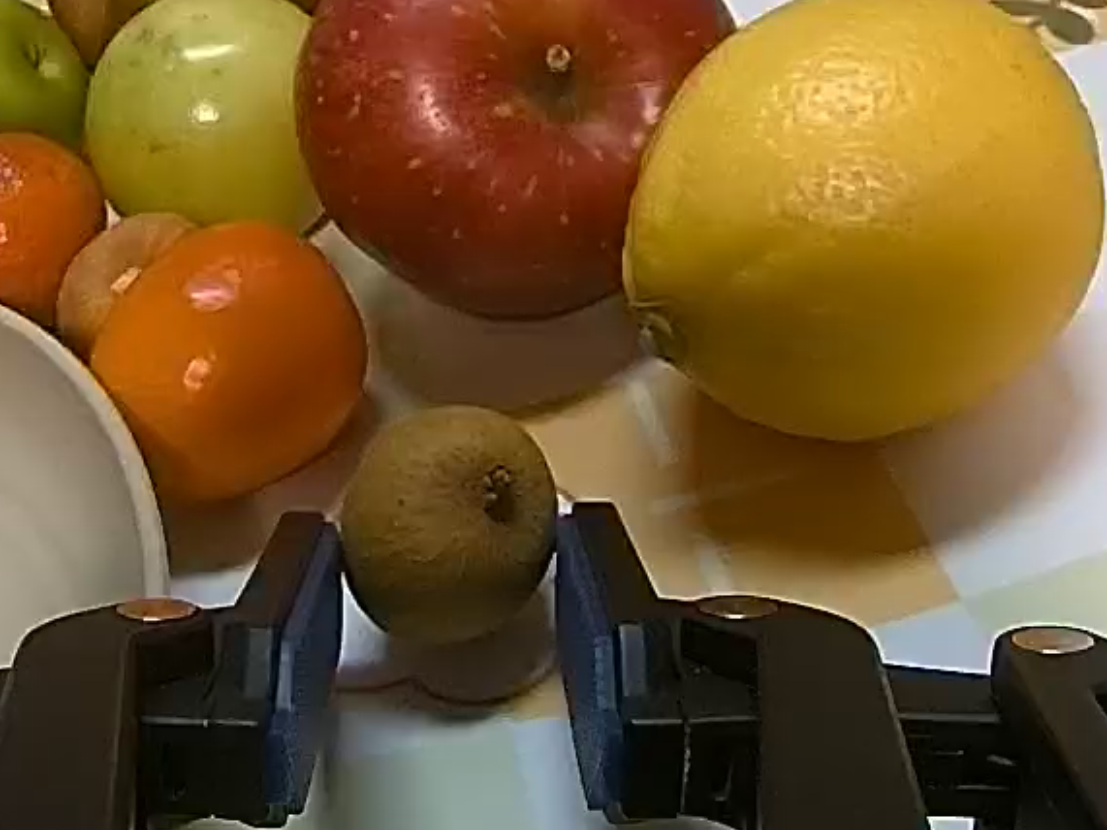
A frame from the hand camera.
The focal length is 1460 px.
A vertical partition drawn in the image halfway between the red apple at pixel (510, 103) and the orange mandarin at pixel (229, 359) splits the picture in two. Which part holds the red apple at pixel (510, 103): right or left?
Right.
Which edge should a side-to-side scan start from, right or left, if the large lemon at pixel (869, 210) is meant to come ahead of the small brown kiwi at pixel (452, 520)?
Right.
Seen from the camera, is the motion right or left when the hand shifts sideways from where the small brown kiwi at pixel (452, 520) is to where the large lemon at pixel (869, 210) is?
Right.
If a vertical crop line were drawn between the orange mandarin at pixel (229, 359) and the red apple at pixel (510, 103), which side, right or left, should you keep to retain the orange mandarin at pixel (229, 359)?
Left.
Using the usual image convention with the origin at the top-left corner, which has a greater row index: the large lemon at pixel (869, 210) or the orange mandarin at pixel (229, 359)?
The orange mandarin.
